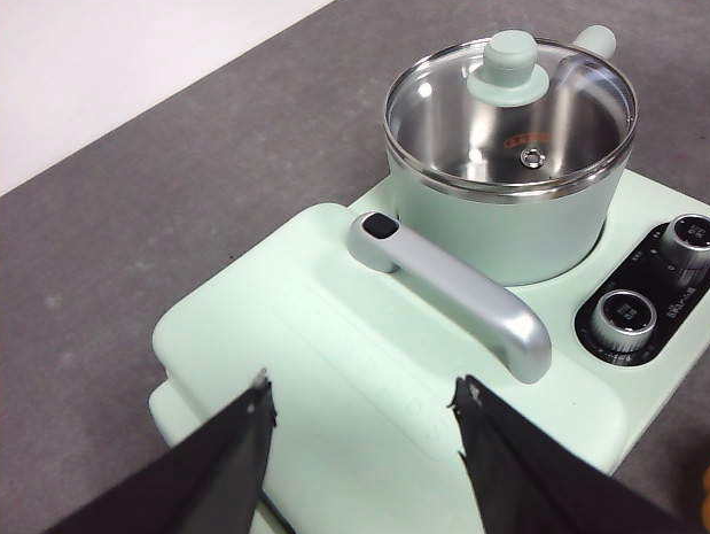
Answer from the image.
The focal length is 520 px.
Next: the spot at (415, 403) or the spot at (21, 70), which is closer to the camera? spot at (415, 403)
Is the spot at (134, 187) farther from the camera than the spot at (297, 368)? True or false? True
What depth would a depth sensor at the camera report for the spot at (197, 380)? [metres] 0.312
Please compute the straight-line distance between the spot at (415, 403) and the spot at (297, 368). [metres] 0.073
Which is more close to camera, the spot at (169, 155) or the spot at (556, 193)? spot at (556, 193)
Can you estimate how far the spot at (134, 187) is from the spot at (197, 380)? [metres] 0.335
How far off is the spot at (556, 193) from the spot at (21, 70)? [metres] 0.551
